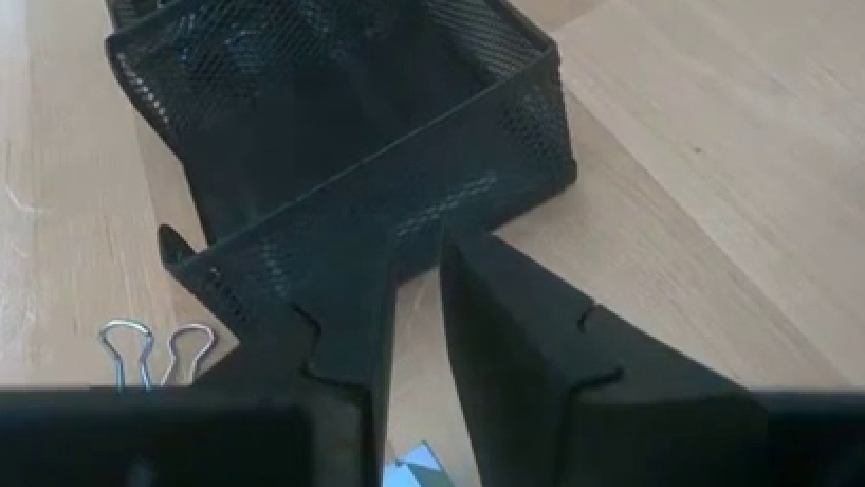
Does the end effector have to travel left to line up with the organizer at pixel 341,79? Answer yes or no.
yes
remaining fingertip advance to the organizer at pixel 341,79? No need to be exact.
Along the tool axis, the organizer at pixel 341,79 sits beyond the tool tip by 6 in.
